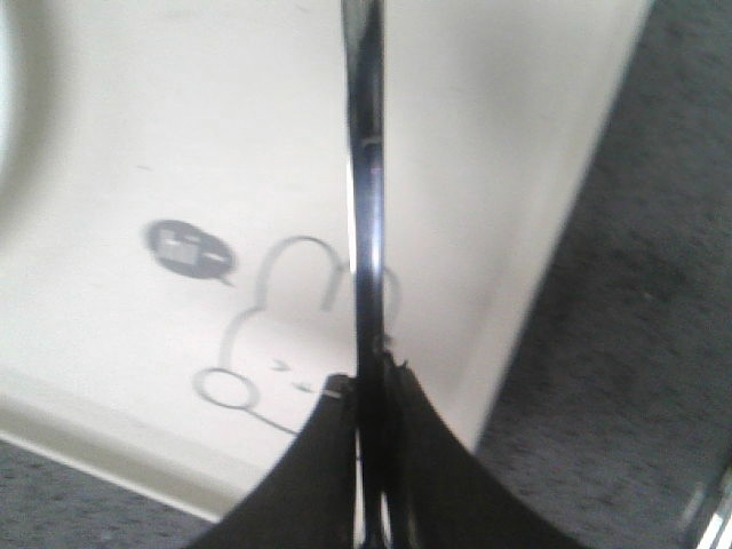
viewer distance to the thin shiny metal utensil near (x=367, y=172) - 107 mm
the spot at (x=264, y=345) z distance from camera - 202 mm
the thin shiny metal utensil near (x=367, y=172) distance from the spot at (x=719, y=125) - 150 mm
